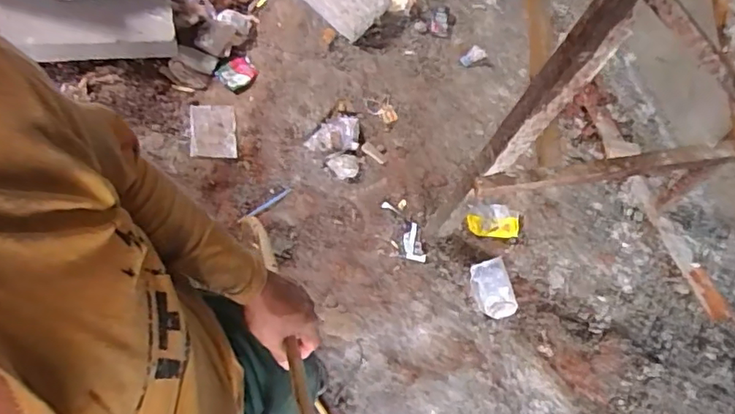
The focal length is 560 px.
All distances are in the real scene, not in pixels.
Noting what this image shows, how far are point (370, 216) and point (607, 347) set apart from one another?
69.6cm

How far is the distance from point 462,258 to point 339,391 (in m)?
0.472

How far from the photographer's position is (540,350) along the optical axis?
142.1cm

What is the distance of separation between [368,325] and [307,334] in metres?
0.794

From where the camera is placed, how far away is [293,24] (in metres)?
1.719

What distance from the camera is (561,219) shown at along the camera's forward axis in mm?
1546

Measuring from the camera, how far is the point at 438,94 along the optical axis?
168.5 cm

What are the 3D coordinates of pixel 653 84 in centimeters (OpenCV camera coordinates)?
(86.5, -37.0, 168.0)

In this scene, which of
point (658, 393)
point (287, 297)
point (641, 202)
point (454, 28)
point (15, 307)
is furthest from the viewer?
point (454, 28)

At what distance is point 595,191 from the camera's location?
1.573 meters

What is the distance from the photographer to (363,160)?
1.569 m

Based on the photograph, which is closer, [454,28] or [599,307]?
[599,307]

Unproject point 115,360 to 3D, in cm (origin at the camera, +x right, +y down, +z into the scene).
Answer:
(-12.5, 7.6, 27.5)

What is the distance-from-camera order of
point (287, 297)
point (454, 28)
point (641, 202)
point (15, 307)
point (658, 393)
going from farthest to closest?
1. point (454, 28)
2. point (641, 202)
3. point (658, 393)
4. point (287, 297)
5. point (15, 307)

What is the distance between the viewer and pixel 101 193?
0.288 meters

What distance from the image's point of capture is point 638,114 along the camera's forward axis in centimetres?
165.7

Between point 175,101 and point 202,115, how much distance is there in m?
0.080

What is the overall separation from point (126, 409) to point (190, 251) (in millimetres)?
243

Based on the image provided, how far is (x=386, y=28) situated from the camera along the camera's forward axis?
1759 mm

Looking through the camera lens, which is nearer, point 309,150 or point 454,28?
point 309,150

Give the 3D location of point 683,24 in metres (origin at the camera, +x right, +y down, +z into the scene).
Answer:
(0.421, -0.243, 0.740)

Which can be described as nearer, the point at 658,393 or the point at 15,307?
the point at 15,307

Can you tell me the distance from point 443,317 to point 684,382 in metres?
0.623
